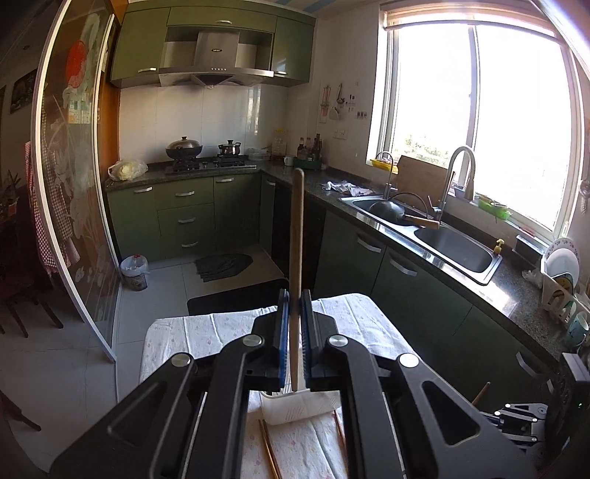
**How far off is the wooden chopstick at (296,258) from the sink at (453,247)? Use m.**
Around 1.114 m

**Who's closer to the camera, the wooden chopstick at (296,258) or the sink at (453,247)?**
The wooden chopstick

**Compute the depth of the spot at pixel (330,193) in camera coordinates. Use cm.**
Around 123.6 cm

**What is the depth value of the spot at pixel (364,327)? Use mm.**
Around 509 mm

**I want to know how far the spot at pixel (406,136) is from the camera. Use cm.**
Around 130.2 cm

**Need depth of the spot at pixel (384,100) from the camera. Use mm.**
Around 1329 mm

